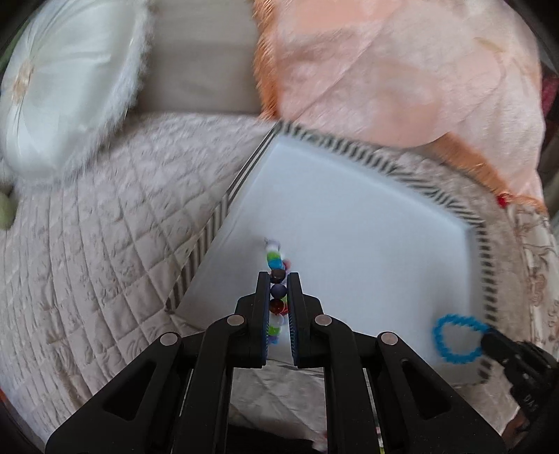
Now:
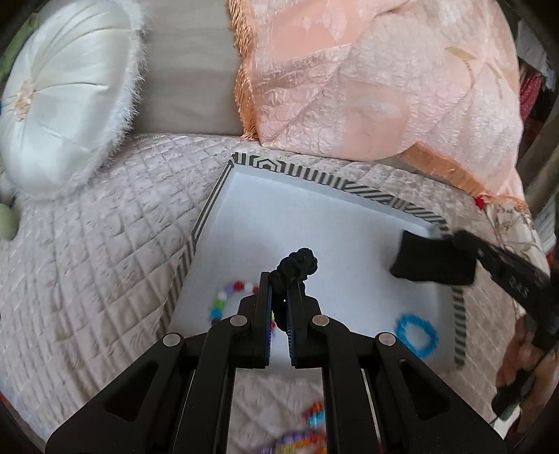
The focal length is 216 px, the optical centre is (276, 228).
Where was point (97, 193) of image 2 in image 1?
[97, 177]
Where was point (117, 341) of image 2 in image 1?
[113, 346]
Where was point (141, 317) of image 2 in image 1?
[139, 320]
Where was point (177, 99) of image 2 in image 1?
[188, 75]
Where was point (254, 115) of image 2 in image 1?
[275, 91]
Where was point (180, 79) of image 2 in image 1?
[191, 53]
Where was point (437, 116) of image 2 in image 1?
[470, 106]
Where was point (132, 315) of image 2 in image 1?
[130, 317]
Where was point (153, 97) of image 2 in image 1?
[162, 74]
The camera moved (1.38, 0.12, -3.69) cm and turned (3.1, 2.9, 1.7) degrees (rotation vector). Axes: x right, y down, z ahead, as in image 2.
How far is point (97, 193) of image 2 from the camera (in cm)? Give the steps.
In image 1: (97, 177)
Lens distortion: too large to triangulate
Depth ≈ 23.5 cm
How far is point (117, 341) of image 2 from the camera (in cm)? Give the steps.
In image 1: (113, 346)
Lens distortion: too large to triangulate
Depth ≈ 15.0 cm
